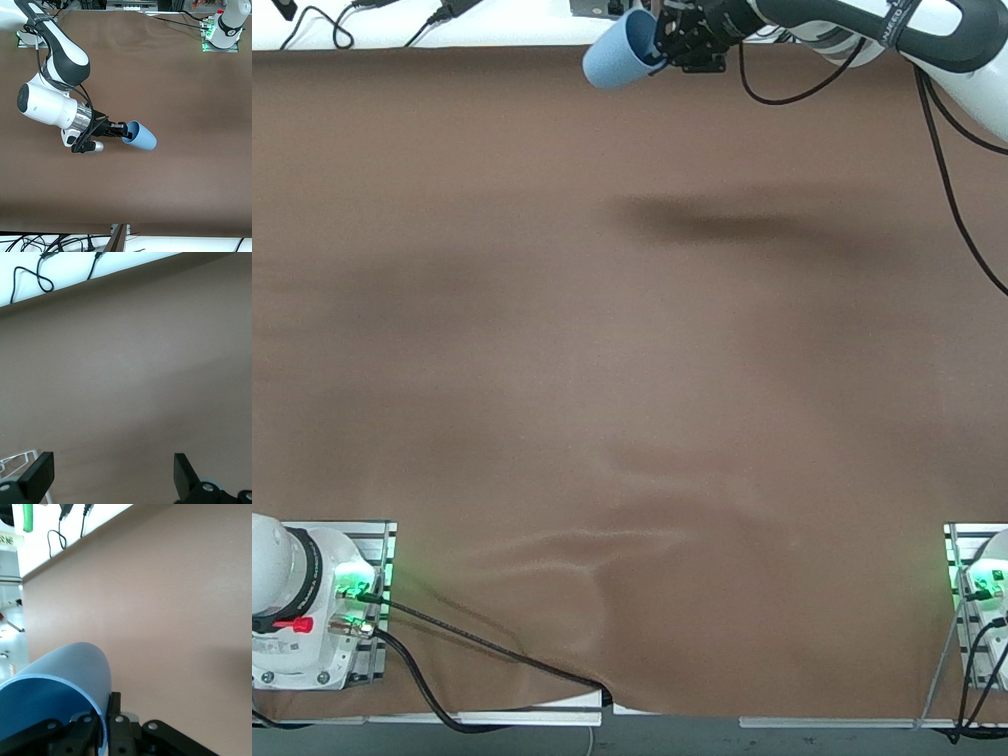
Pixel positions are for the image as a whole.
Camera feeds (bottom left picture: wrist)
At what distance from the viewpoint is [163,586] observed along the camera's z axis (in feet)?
1.54

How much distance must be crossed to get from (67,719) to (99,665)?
0.203 feet

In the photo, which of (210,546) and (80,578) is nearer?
(210,546)

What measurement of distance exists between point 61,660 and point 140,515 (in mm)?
480

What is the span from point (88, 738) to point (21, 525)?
1.24m

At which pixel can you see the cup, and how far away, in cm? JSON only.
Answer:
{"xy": [61, 674], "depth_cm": 11.4}

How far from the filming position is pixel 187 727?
0.46 metres

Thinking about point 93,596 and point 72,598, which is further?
point 72,598

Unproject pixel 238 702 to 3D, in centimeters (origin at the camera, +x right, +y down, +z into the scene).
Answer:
(20.8, 13.4, 37.7)

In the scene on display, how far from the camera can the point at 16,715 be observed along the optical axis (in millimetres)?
145

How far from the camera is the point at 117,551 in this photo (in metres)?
0.57

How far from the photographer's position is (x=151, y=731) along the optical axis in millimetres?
105

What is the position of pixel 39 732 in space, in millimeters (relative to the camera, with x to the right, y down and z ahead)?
(-45, 53, 103)

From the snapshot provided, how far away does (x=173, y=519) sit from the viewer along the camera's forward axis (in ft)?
1.42

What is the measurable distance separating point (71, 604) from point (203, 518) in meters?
0.55

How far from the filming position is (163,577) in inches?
18.35

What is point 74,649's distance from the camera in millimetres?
158

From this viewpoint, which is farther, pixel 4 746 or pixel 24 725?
pixel 24 725
